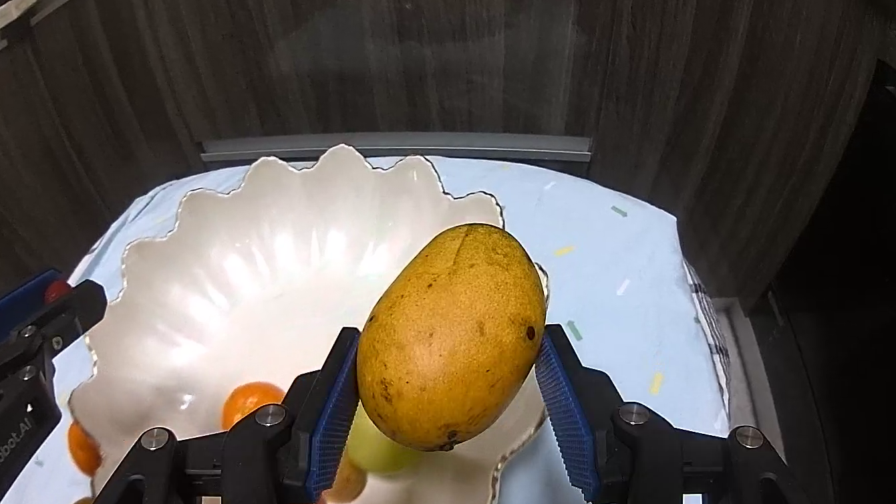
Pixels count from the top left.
To put the white scalloped bowl near 256,277 at the image centre by turning the camera, should the camera turn left or right?
A: left B: right
A
If you scatter-plot the objects' pixel coordinates on matplotlib's default y-up axes without inverting them, which of the mango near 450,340 or the green fruit near 371,449 is plotted higher?
A: the green fruit B: the mango
A
